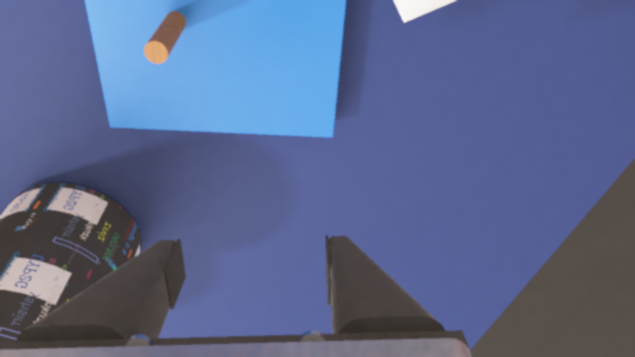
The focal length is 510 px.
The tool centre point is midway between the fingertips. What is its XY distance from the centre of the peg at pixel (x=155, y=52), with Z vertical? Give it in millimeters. 53
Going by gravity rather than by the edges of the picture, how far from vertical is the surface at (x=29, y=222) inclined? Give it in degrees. 0
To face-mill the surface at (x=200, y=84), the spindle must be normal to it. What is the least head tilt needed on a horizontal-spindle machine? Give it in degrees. 90
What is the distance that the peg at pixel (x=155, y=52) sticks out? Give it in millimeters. 34
